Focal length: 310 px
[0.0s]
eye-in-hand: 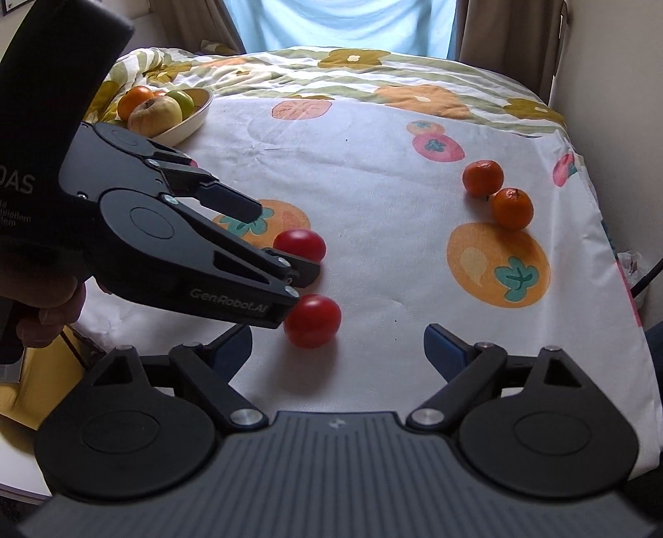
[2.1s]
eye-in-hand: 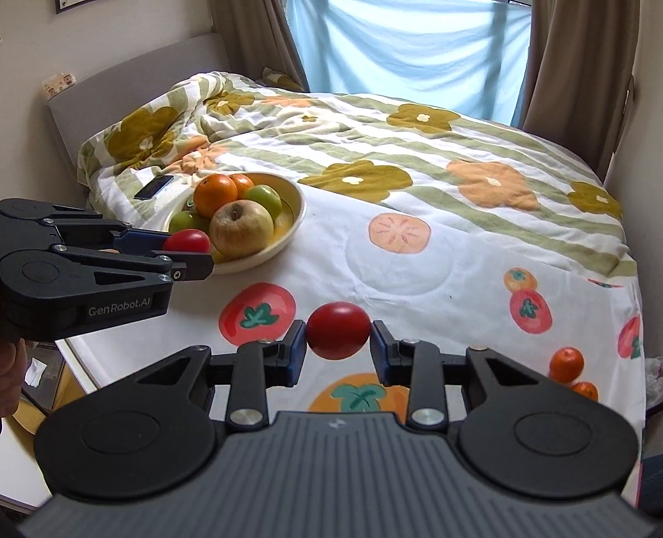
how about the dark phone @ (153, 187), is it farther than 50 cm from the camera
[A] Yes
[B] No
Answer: A
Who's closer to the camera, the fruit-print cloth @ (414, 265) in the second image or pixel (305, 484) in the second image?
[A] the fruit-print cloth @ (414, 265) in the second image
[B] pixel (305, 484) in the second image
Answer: B
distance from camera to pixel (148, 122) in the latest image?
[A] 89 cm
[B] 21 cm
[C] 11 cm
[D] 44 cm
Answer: A
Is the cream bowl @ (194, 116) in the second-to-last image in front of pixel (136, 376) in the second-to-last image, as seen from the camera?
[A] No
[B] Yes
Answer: A
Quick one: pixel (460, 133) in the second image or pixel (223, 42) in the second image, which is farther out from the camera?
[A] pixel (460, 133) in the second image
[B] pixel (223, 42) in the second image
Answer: B
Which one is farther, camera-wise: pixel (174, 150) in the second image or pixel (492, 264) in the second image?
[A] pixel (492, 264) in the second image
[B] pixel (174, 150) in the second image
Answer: B
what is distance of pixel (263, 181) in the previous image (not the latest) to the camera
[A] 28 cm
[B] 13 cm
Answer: A
